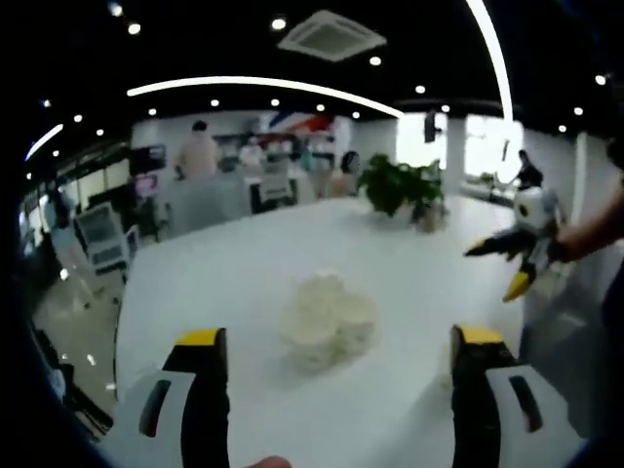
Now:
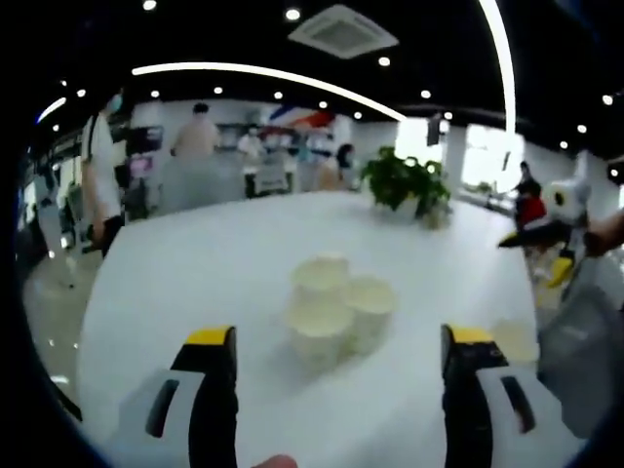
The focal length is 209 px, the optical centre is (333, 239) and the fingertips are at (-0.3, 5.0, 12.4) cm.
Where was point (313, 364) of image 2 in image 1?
[308, 365]
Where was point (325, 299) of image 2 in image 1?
[316, 313]
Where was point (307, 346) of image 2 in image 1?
[300, 350]
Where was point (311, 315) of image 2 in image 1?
[302, 325]
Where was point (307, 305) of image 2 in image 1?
[300, 316]
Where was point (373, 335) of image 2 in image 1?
[360, 341]
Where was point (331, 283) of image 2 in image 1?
[319, 297]
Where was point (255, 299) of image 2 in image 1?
[260, 311]
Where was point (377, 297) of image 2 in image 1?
[359, 310]
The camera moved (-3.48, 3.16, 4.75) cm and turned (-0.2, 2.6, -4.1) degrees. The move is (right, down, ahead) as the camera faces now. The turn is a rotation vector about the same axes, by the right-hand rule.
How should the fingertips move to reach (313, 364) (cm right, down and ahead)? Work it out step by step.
Same point in image 1: (308, 365)
Lens distortion: too large to triangulate
Depth ≈ 20.6 cm
Right of the camera ≈ -2.2 cm
Down from the camera ≈ 14.1 cm
From the fingertips = (right, down, depth) - fingertips = (-2.2, 14.1, 20.6) - (-0.3, 5.0, 12.4) = (-1.9, 9.1, 8.2) cm
If I closed now, would that point be between the fingertips? no
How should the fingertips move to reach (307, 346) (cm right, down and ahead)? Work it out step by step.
Same point in image 1: (300, 350)
Lens distortion: too large to triangulate
Depth ≈ 18.6 cm
Right of the camera ≈ -2.5 cm
Down from the camera ≈ 10.6 cm
From the fingertips = (right, down, depth) - fingertips = (-2.5, 10.6, 18.6) - (-0.3, 5.0, 12.4) = (-2.2, 5.6, 6.2) cm
If I closed now, would that point be between the fingertips? no
